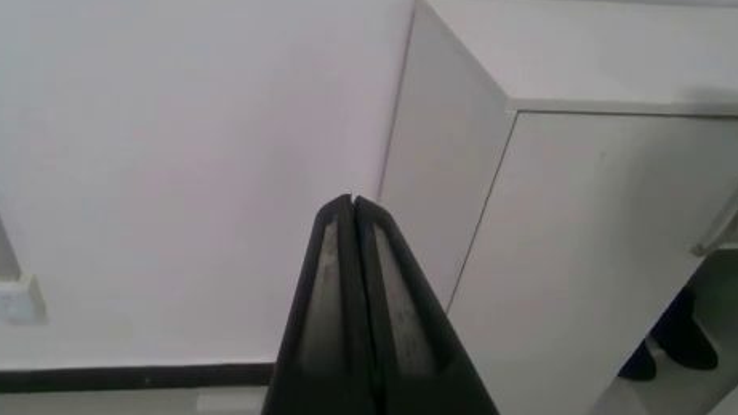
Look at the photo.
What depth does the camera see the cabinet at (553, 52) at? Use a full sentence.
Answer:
The distance between the camera and the cabinet at (553, 52) comes out to 53.7 cm.
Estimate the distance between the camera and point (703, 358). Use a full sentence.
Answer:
Point (703, 358) has a depth from the camera of 88.0 cm.
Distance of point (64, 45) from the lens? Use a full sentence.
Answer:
The range from the camera to point (64, 45) is 63.5 cm.
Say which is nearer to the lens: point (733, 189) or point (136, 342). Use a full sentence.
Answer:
From the camera's viewpoint, the closer of point (733, 189) and point (136, 342) is point (733, 189).
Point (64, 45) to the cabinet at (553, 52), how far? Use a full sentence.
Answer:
The Euclidean distance from point (64, 45) to the cabinet at (553, 52) measures 57.2 cm.
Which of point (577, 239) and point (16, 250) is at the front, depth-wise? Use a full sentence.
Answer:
Looking at point (577, 239) and point (16, 250), the camera sits closer to point (577, 239).
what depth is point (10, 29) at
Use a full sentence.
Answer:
The camera sees point (10, 29) at a depth of 61.1 cm.
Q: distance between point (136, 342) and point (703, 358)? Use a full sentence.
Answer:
From point (136, 342) to point (703, 358) it is 99.2 cm.
